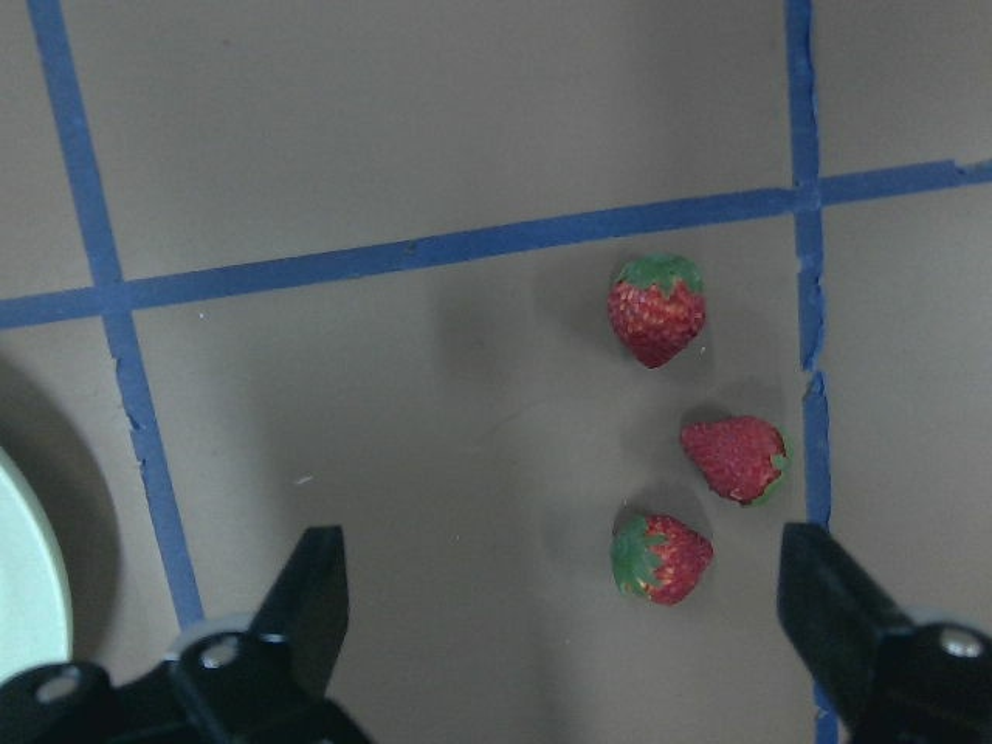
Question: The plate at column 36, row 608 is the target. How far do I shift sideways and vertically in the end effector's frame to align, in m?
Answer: left by 0.169 m, down by 0.055 m

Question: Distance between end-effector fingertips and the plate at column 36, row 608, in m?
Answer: 0.189 m

